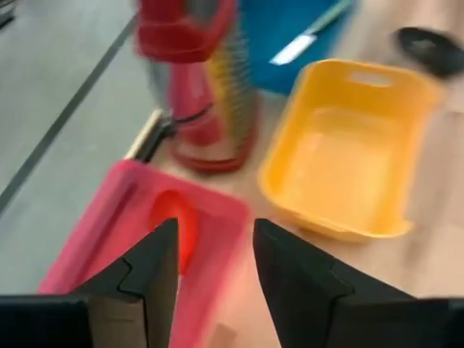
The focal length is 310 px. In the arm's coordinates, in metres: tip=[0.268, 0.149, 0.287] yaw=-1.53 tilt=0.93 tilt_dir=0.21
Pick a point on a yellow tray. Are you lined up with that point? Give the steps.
Yellow tray: pixel (336, 169)
Going straight down, the gripper lands at: (255, 327)
Error right in the image ≈ 0.123 m
Error up in the image ≈ 0.178 m
Image right, in the arm's axes = (cos(yaw), sin(yaw)) = (cos(-1.53), sin(-1.53)) = (0.041, -0.999)
Image up, in the arm's axes = (-sin(yaw), cos(yaw)) = (0.999, 0.041)
Move = error right * image right + error up * image up = 0.123 * (0.041, -0.999) + 0.178 * (0.999, 0.041) = (0.183, -0.116) m
Goal = tip + move = (0.268, 0.149) + (0.183, -0.116) = (0.451, 0.033) m
Distance to move = sqrt(0.183^2 + (-0.116)^2) = 0.217 m
Lined up (within 0.02 m)? 0.217 >= 0.02, so no
